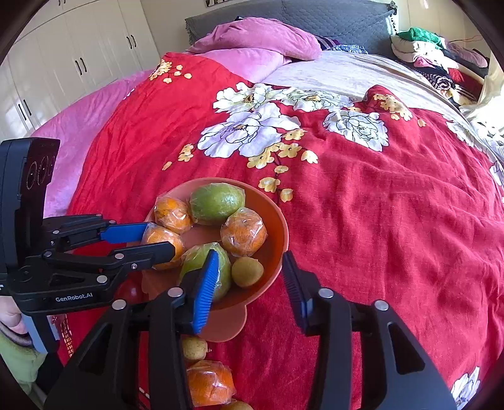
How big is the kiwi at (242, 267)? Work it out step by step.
Real size ≈ 2.4 cm
Opposite edges: (235, 259), (256, 282)
Size in the image = √((256 - 235)² + (282 - 259)²) = 31 px
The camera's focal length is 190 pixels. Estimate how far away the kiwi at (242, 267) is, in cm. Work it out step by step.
Distance = focal length × real size / size in the image = 190 × 2.4 / 31 = 14.7 cm
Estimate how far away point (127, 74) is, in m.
1.593
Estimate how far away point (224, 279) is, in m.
0.135
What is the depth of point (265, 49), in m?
0.590
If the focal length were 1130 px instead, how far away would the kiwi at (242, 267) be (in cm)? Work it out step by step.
Distance = focal length × real size / size in the image = 1130 × 2.4 / 31 = 87.5 cm
